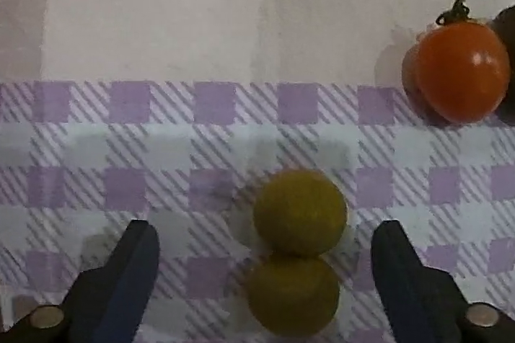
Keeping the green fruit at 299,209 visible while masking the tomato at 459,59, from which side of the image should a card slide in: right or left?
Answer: right
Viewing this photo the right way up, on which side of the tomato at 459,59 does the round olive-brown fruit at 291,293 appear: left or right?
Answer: left
